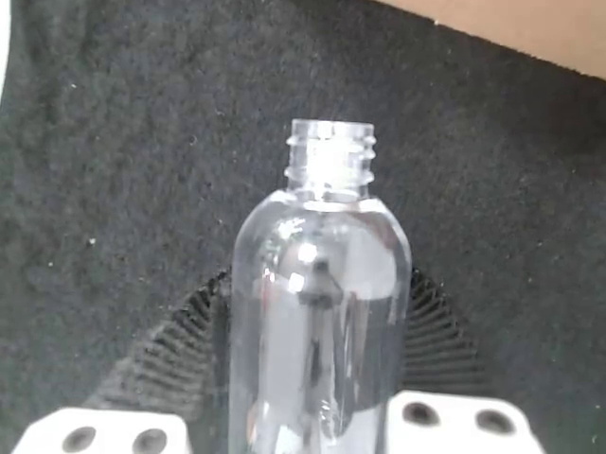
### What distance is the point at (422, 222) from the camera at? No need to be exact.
5 inches.

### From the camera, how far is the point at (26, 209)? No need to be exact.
5 inches.

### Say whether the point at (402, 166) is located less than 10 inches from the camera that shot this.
Yes.

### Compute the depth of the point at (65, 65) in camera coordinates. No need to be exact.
5 inches.

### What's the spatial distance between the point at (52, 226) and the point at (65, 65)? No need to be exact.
2 inches.

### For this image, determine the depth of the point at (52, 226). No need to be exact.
5 inches.

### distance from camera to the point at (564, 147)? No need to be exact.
5 inches.

